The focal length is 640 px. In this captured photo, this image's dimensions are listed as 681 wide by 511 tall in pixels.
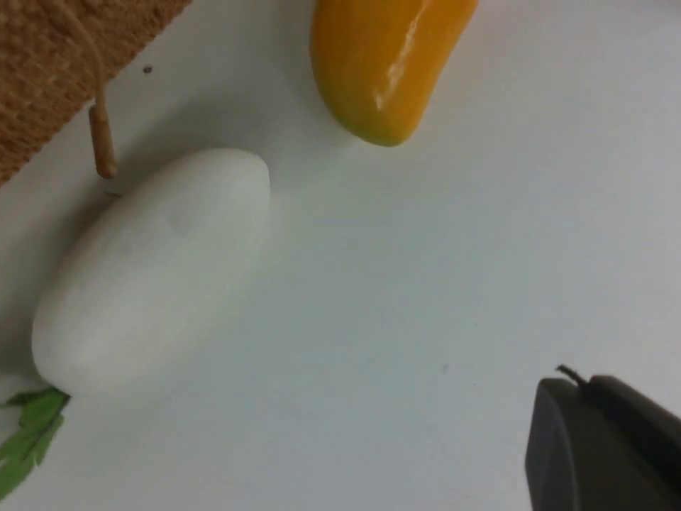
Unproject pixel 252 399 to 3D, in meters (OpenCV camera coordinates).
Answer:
(-0.041, 0.068, 0.300)

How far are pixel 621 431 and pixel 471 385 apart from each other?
0.214m

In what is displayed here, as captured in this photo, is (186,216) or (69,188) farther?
(69,188)

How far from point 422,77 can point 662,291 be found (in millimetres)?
157

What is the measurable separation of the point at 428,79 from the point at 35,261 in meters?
0.198

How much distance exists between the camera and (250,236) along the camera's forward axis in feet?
0.961

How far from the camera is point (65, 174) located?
12.02 inches

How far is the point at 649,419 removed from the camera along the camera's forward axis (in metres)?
0.097

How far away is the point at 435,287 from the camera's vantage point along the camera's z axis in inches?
12.09

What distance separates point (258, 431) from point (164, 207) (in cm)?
11.6

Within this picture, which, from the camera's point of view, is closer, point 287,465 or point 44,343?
point 44,343

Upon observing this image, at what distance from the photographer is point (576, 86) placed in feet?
1.041

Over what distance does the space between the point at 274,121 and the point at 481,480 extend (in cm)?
19.7

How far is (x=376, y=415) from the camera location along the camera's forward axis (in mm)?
302

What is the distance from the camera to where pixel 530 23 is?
0.319m

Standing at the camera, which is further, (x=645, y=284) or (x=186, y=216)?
(x=645, y=284)

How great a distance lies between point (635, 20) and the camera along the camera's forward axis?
321mm

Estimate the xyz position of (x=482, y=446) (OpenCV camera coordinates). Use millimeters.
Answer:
(66, 90, 302)

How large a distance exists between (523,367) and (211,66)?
20.8 centimetres

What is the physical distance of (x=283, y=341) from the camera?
303mm

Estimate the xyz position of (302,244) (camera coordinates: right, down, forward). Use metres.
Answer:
(-0.018, -0.005, 0.307)
